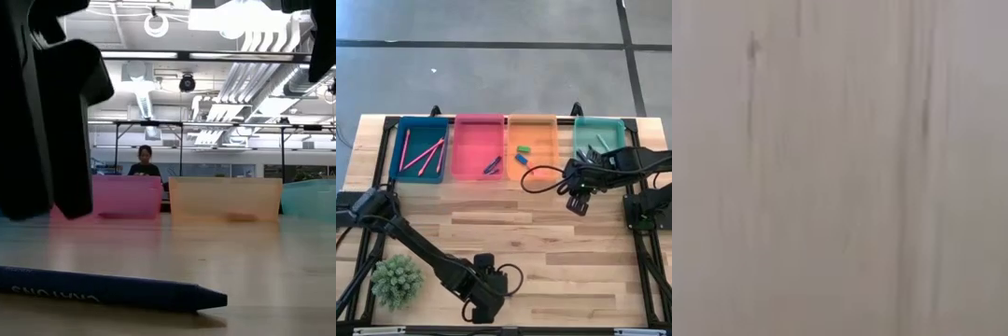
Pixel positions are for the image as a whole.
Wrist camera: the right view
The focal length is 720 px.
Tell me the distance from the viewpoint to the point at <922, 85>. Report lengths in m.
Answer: approx. 0.141 m
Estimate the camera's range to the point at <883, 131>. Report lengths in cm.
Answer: approx. 14.2 cm
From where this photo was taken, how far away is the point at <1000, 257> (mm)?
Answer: approx. 133 mm
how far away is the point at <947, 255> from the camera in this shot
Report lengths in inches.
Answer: approx. 5.3 in
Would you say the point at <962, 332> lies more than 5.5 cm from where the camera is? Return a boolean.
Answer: true
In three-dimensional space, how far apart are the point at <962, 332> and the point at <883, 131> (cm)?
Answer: approx. 4.1 cm
